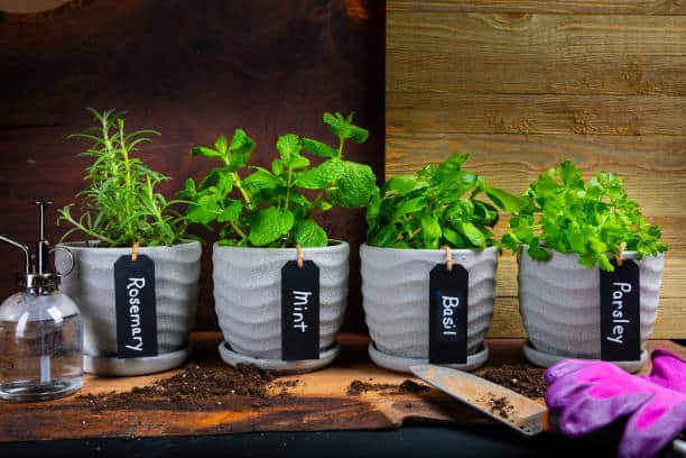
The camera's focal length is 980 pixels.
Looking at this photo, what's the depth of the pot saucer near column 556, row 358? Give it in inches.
Roughly 37.8 in from the viewpoint.
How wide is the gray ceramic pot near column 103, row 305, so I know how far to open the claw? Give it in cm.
Approximately 12.0 cm.
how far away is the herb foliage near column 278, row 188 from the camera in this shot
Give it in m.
It's roughly 0.959 m from the lens.
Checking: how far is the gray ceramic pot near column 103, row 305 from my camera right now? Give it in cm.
Looks like 93.2 cm.
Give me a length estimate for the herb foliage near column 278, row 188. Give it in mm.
around 181 mm
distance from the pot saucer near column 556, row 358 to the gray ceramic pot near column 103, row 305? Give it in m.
It's about 0.440 m.
